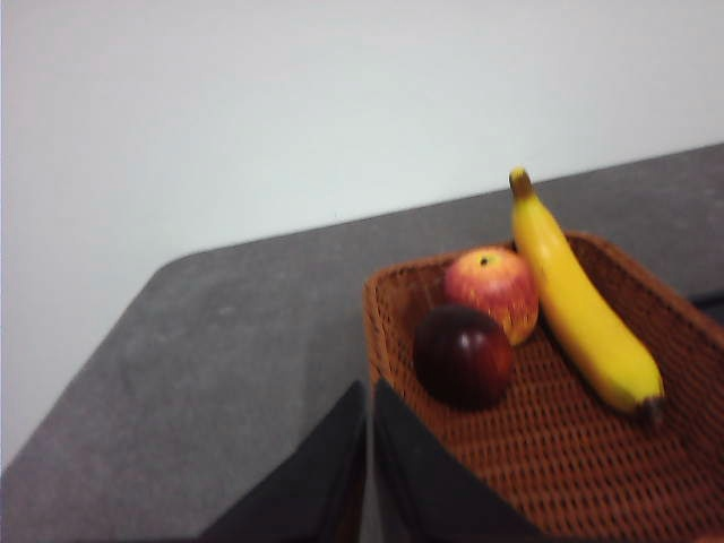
If I'm looking through this camera, how far away is pixel [189, 503], in m?
Answer:
Pixel [189, 503] appears at a camera distance of 0.326 m.
Let me know whether pixel [625, 345] is farther from the camera than 0.7 m.
Answer:
no
Work out whether pixel [621, 384] or pixel [246, 259] is the more distant one.
Answer:
In terms of distance to the camera, between pixel [621, 384] and pixel [246, 259] the larger belongs to pixel [246, 259].
Give me the depth of pixel [550, 442]. (Unit: m)
Answer:
Relative to the camera, pixel [550, 442] sits at a depth of 0.305 m.
Checking: how far is pixel [189, 503] from pixel [625, 345], in m?
Answer:
Pixel [189, 503] and pixel [625, 345] sit about 0.285 m from each other.
Pixel [136, 75] vs pixel [174, 458]: is the first one farther from the camera?
Answer:
yes
